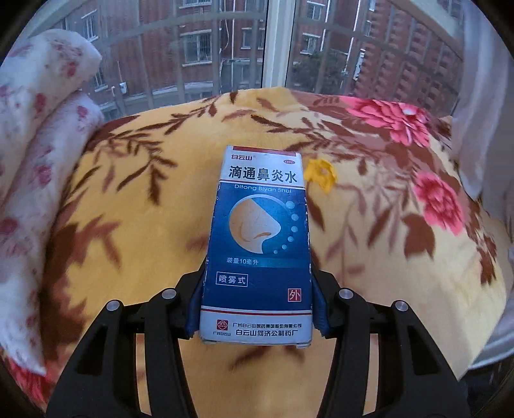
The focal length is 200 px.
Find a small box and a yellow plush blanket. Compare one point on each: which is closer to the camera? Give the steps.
Small box: at (257, 285), depth ~ 8.3 cm
Yellow plush blanket: at (395, 225), depth ~ 25.1 cm
Compare the depths: 8.3 < 25.1
Closer to the camera: small box
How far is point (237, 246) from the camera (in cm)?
9.1
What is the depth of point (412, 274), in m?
0.208
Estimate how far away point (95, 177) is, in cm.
24.0
